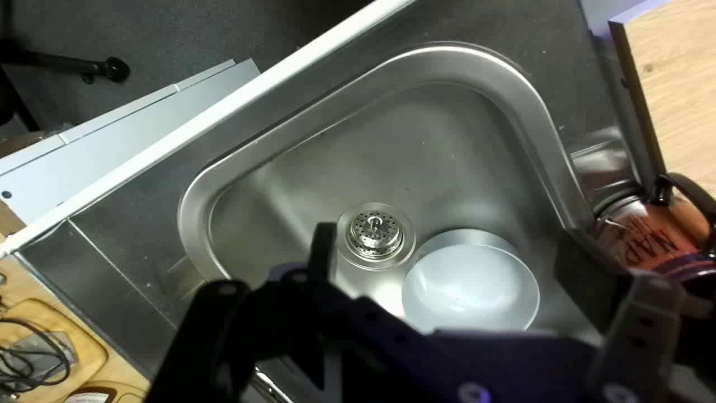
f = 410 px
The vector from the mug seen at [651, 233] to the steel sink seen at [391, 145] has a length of 11.4 in.
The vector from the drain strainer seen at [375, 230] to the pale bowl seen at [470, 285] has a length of 6.1 in.
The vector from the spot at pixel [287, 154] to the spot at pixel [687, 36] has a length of 16.1 in.
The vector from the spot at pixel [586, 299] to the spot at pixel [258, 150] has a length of 12.2 in.
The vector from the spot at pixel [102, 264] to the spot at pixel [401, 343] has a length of 18.8 in.
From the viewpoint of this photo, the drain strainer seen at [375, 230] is 22.9 in away.
